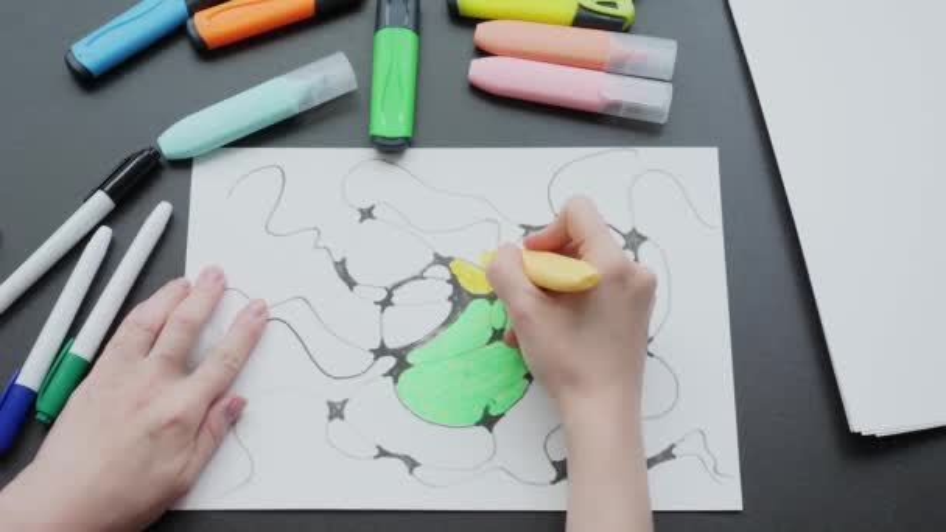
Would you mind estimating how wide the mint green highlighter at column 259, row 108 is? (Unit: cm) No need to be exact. Edge to edge, the mint green highlighter at column 259, row 108 spans 2 centimetres.
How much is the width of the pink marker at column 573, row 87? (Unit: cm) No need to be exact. To fit around the pink marker at column 573, row 87, the fingers should spread 2 centimetres.
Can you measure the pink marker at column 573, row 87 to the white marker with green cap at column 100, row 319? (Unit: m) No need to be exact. Between the pink marker at column 573, row 87 and the white marker with green cap at column 100, row 319, the distance is 0.29 metres.
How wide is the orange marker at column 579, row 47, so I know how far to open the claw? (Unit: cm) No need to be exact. The physical width of the orange marker at column 579, row 47 comes out to 2 centimetres.
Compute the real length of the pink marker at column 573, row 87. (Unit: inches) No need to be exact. The true length of the pink marker at column 573, row 87, not its pixel size, is 5 inches.
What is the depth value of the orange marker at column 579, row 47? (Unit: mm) The depth of the orange marker at column 579, row 47 is 708 millimetres.
